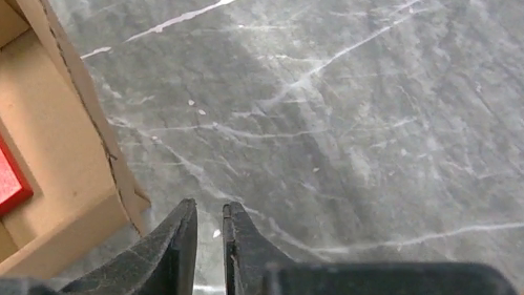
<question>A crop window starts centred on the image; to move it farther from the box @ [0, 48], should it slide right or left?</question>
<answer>right</answer>
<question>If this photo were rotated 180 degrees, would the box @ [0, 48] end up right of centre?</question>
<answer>yes</answer>
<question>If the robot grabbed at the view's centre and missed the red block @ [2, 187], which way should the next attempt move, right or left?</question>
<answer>left</answer>
